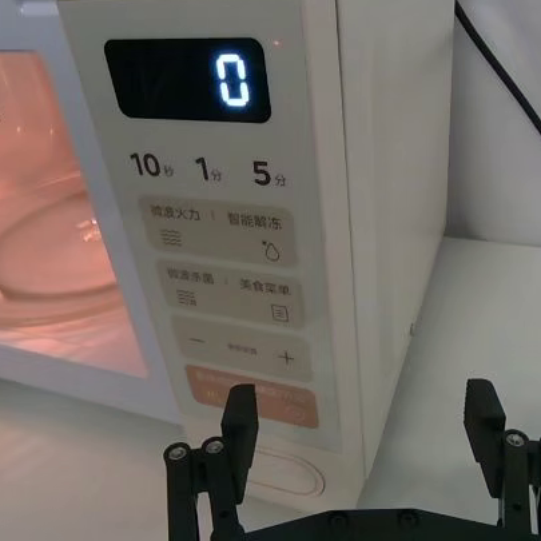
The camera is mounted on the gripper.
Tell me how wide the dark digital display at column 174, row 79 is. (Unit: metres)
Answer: About 0.024m, judging by the image.
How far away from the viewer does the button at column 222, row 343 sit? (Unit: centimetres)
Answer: Roughly 20.8cm from the viewpoint.
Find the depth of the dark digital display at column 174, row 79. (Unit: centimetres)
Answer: Around 15.5cm.
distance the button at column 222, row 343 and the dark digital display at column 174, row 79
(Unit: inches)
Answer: It's about 4.1in.
